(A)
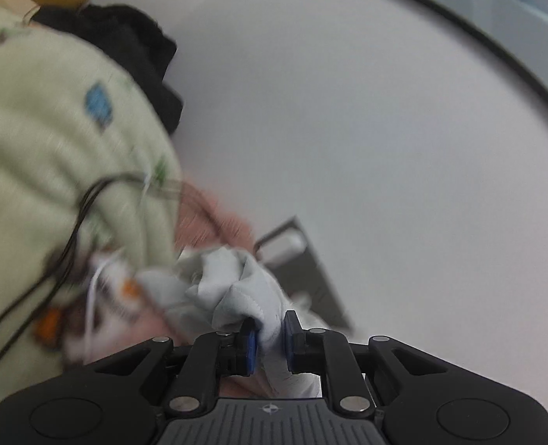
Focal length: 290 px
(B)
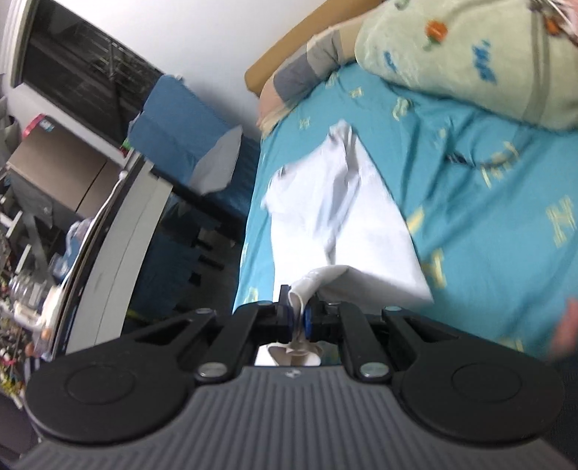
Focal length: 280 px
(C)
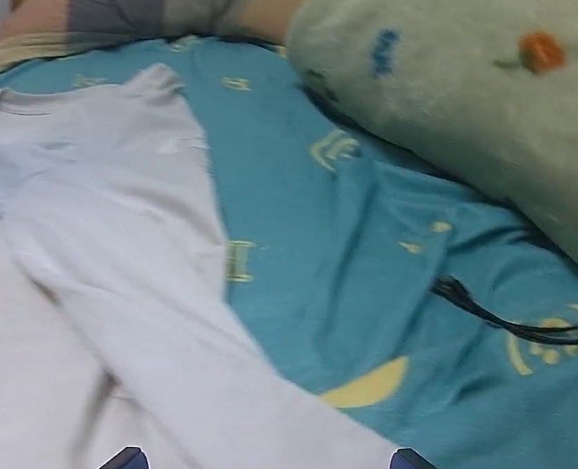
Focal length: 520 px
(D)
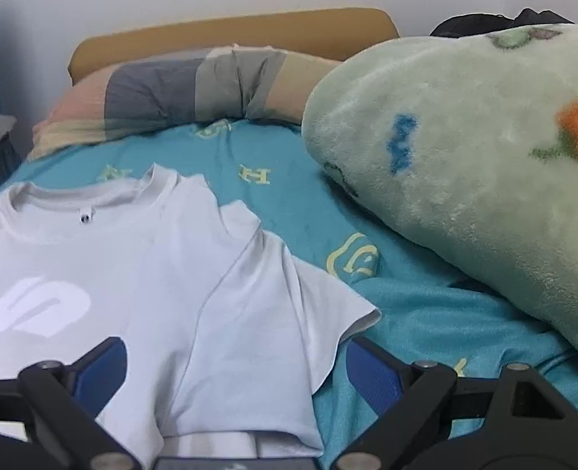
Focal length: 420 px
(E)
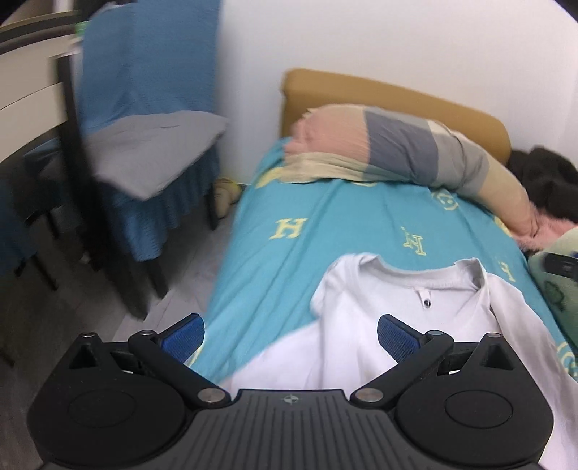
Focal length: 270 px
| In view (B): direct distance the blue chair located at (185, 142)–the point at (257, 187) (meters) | 0.938 |
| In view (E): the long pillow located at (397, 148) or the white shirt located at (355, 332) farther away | long pillow |
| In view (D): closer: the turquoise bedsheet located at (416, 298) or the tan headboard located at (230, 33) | turquoise bedsheet |
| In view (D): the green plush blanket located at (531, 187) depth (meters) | 0.248 |
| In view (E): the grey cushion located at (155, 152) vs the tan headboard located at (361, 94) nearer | grey cushion |
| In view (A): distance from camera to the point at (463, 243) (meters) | 0.331 |
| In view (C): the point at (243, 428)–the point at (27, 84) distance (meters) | 0.658 |
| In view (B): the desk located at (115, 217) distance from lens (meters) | 0.878 |
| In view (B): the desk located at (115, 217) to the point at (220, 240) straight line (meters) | 1.100 |
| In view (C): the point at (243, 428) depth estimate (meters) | 0.230 |
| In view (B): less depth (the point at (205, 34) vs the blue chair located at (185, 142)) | point at (205, 34) |
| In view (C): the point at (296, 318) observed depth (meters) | 0.318 |
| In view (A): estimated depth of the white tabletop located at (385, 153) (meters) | 0.418 |
